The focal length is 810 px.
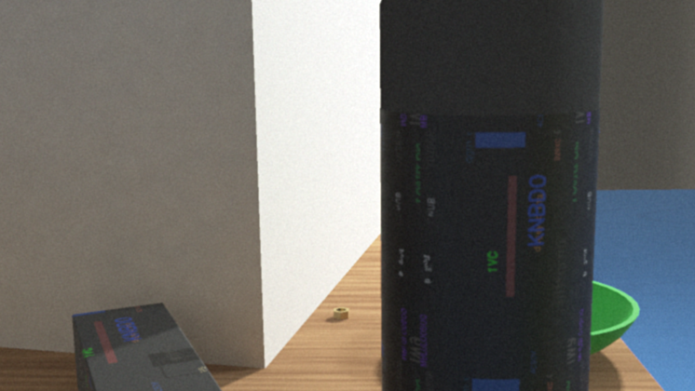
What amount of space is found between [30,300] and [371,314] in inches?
8.22

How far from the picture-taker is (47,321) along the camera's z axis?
0.47m

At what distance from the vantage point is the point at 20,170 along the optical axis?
455 millimetres

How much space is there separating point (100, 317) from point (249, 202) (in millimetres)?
95

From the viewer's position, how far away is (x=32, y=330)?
0.47 m

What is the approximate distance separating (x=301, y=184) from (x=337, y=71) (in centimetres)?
11.8

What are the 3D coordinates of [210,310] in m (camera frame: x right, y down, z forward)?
(-0.075, 0.063, 0.444)

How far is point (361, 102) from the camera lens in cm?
66.5

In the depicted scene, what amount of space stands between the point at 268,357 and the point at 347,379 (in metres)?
0.05

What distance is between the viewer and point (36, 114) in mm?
447

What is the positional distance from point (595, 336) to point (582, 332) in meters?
0.14

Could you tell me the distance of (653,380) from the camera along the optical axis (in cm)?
42.0

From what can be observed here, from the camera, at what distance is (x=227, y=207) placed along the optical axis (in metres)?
0.43

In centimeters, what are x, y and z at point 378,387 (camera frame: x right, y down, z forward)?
(1.6, 9.8, 41.5)

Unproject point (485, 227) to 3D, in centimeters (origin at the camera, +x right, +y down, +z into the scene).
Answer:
(4.4, 1.0, 25.7)

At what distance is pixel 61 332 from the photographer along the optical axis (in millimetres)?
468

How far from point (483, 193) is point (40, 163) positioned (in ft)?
0.95

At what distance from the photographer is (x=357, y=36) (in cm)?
64.2
